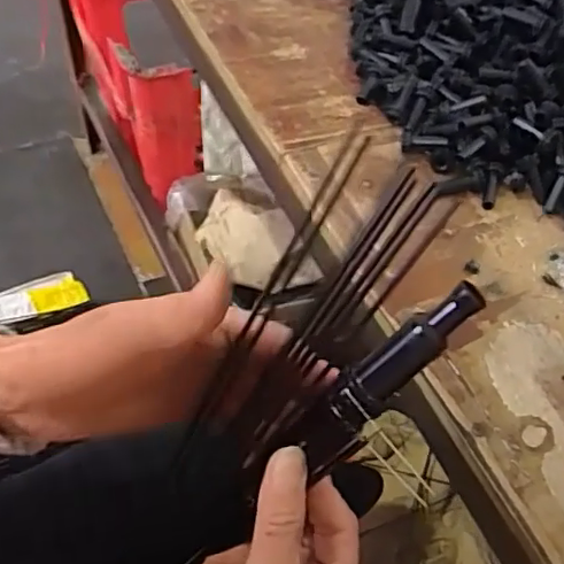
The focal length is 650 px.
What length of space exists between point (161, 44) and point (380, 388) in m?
1.16

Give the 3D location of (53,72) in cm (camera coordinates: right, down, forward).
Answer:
(-50.7, -46.4, 158.0)

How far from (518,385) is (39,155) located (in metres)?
1.32

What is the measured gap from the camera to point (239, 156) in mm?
908

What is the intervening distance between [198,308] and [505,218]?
0.32 m

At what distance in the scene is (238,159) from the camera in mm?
910

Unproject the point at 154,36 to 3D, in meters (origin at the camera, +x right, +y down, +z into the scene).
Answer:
(-0.226, -0.444, 1.267)

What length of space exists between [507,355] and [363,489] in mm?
542

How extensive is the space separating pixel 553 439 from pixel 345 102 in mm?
321

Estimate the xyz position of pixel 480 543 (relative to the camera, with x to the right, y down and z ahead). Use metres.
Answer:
(0.313, 0.412, 0.963)

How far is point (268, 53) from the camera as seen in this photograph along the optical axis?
0.59 m

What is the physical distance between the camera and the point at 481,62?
1.807 feet

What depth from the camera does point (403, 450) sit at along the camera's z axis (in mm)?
1103

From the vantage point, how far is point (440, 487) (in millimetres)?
1062

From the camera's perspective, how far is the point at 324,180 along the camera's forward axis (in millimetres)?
513

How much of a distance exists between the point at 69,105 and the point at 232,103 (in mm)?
1087

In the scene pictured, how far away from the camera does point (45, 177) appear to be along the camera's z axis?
4.866 ft

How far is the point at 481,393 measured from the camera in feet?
1.31
